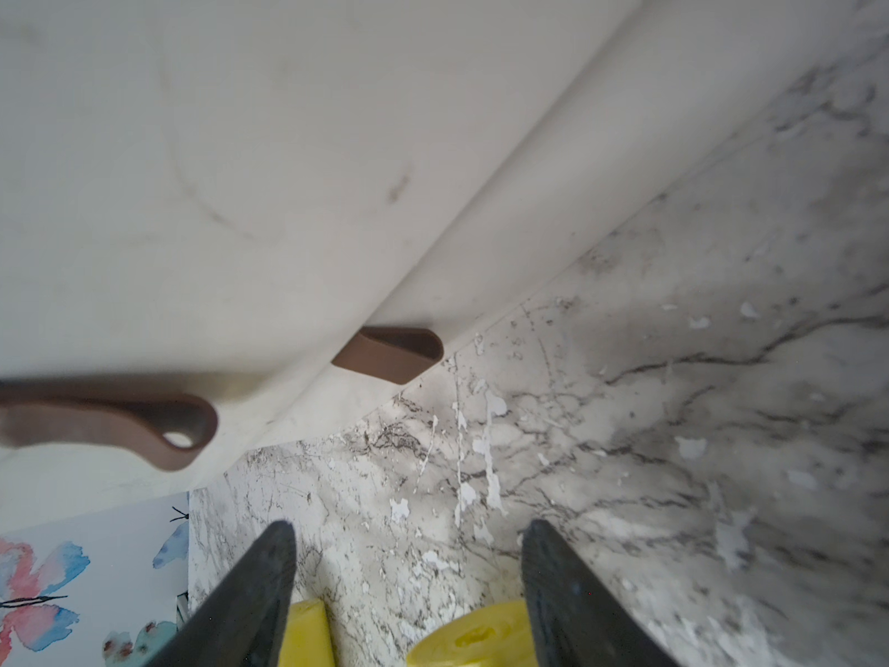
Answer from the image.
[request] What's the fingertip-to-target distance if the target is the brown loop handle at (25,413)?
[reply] around 3.2 inches
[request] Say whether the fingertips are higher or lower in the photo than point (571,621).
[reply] higher
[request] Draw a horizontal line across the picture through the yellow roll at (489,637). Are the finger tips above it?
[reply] yes
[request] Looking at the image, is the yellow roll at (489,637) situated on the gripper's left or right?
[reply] right
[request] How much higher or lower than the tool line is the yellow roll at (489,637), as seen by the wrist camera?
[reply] down by 1.8 inches
